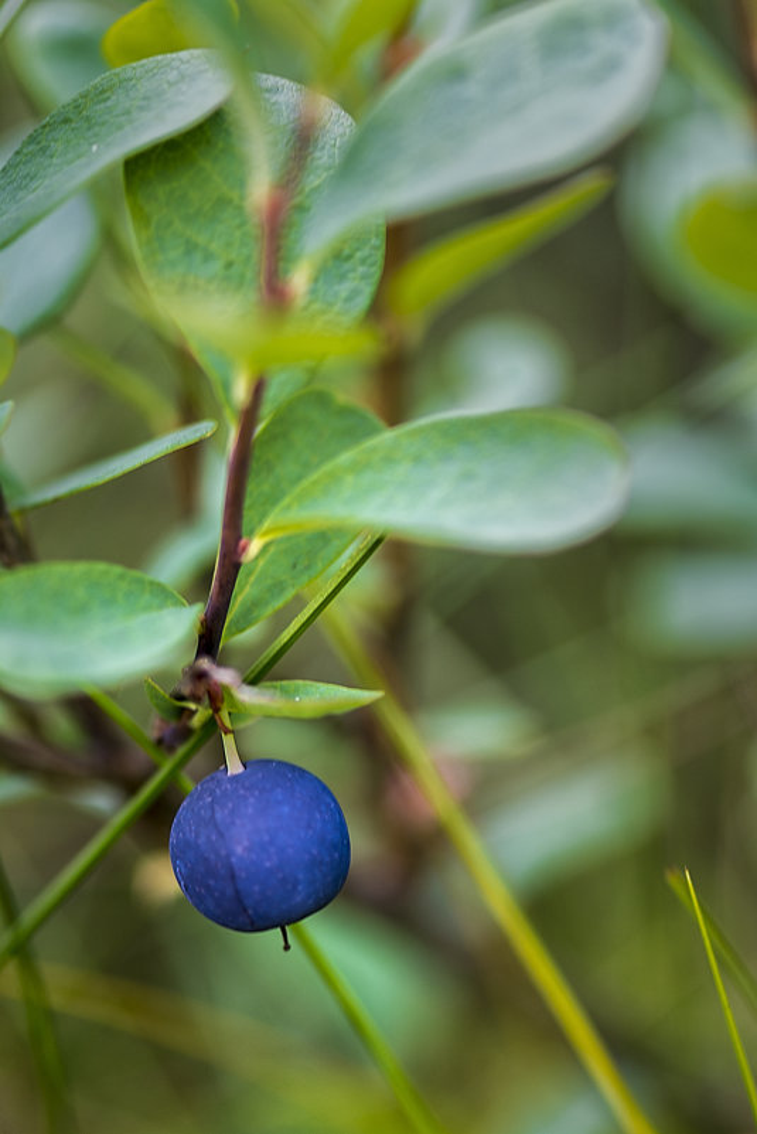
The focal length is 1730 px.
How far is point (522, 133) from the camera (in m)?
0.08
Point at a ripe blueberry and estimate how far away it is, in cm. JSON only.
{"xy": [259, 845], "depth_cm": 9.0}
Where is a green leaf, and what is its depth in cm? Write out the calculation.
Location: (471, 483)
Edges: (268, 517), (624, 472)
Size in pixels = sqrt((624 - 268)^2 + (517 - 472)^2) = 359 px
Actual size ≈ 1.7 cm
Depth = focal length * actual size / size in pixels = 1730 * 1.7 / 359 = 8.2 cm
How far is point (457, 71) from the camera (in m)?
0.09
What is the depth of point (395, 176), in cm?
8.2
